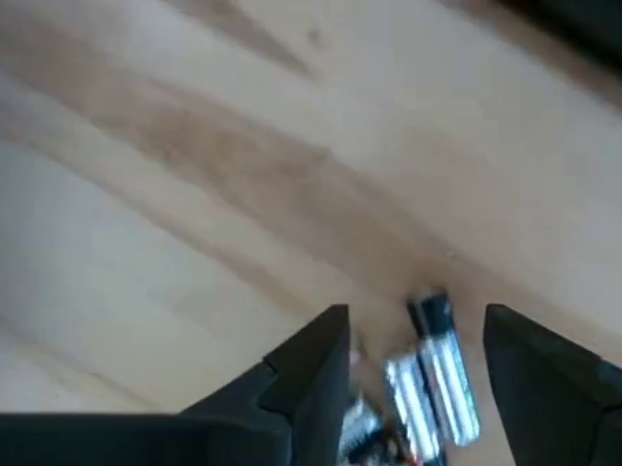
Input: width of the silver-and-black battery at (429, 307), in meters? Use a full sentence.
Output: The width across the silver-and-black battery at (429, 307) works out to 0.013 meters.
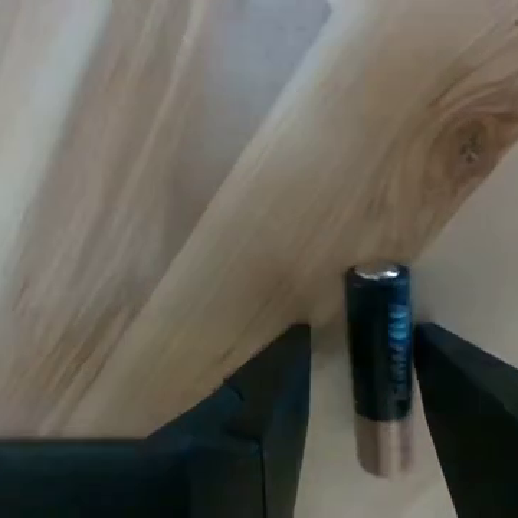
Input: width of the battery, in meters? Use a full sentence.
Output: The width across the battery works out to 0.013 meters.
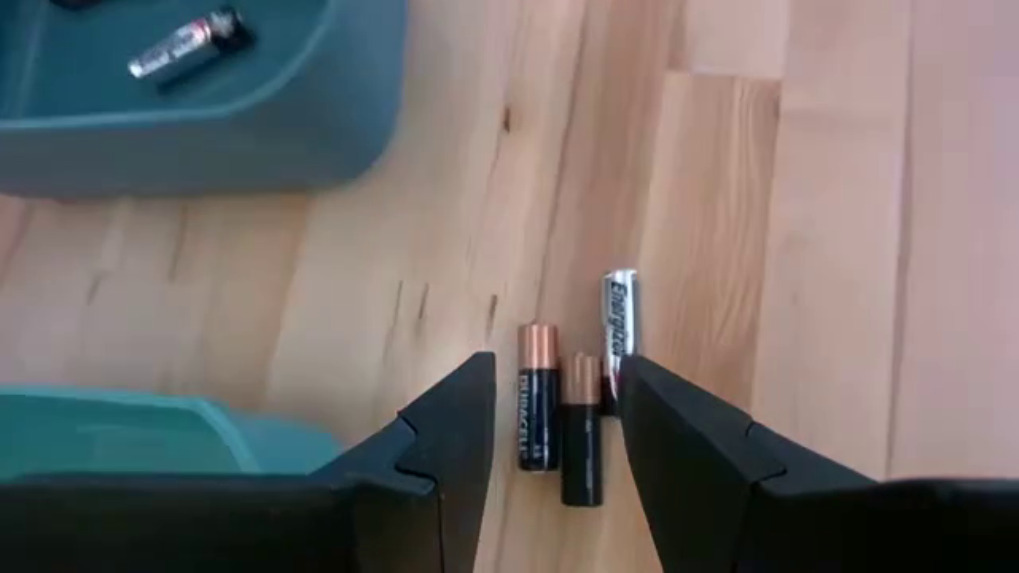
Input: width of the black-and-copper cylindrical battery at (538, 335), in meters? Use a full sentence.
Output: The width across the black-and-copper cylindrical battery at (538, 335) works out to 0.014 meters.
